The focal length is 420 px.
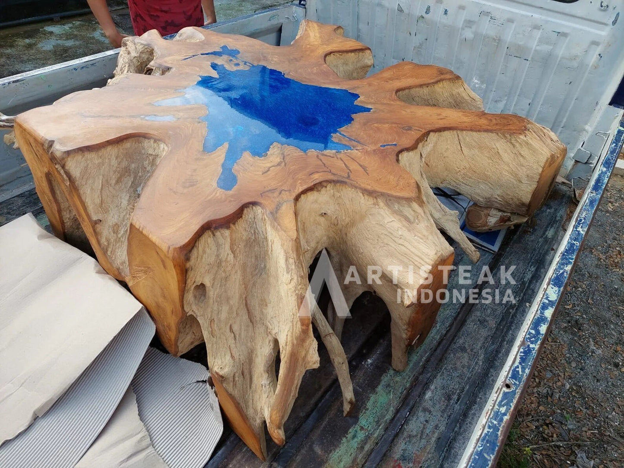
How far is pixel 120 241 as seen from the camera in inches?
48.9

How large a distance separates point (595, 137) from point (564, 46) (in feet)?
1.20

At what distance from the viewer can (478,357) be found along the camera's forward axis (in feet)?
4.40

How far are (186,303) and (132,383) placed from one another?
37 centimetres

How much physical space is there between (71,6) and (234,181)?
467 centimetres

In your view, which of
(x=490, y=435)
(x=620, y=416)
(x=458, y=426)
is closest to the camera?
(x=490, y=435)

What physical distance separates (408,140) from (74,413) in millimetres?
1135

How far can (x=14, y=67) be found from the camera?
3.46 metres

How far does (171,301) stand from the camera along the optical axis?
3.37 feet

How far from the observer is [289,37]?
8.35ft

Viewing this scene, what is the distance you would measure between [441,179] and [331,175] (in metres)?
0.52

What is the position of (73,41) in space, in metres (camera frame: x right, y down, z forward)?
(-2.26, -1.82, 3.97)

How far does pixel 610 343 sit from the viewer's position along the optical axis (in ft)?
6.28

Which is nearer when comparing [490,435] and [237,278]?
[490,435]

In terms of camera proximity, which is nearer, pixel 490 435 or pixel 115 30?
pixel 490 435

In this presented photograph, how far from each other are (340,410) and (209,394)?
0.38m

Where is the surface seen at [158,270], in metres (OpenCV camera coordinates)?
(-0.36, 0.09, 1.00)

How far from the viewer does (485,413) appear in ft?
2.69

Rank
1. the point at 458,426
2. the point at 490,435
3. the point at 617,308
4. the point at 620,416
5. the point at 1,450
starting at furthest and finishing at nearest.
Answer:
the point at 617,308
the point at 620,416
the point at 458,426
the point at 1,450
the point at 490,435

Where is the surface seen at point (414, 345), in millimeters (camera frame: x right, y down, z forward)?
(309, 334, 1264)

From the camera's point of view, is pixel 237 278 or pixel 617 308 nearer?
pixel 237 278

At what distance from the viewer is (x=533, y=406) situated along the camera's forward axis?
5.51ft

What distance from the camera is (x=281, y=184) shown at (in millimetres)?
1048
